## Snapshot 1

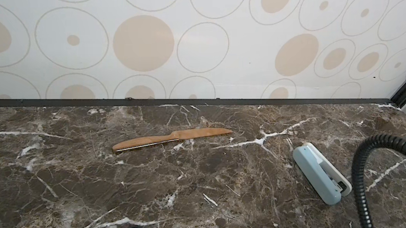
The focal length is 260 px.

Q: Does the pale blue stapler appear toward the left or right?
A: Right
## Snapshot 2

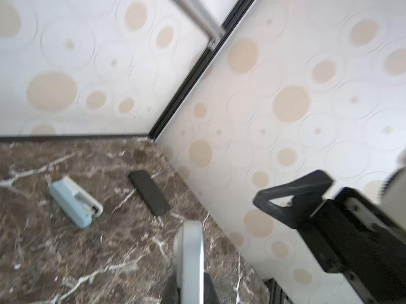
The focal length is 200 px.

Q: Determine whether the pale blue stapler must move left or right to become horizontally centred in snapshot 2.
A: Right
